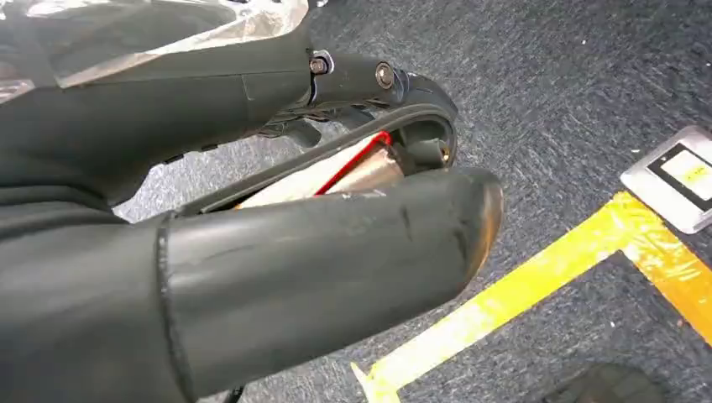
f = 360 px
Question: Can you tell how far point (662,324) is from the camera?
Answer: 0.457 metres.

Question: How far back from the lens is the floor at (588,84)?
Answer: 0.588 metres.

Question: depth from camera for point (417,17)
Answer: 0.846 metres.

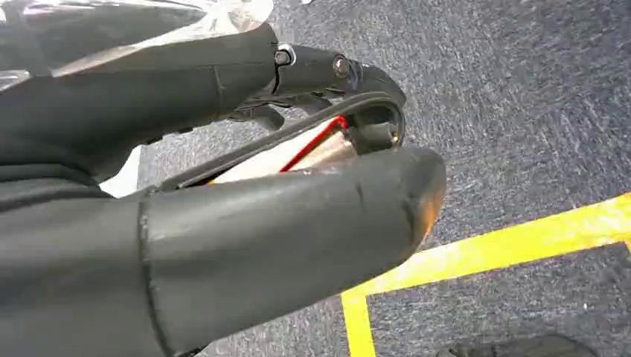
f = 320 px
Question: Can you tell how far point (478,291) is from the camera?
Answer: 0.530 metres.

Question: How far back from the lens is point (551,154)?
Answer: 0.512 metres.

Question: depth from camera for point (521,325)
Answer: 0.484 metres.

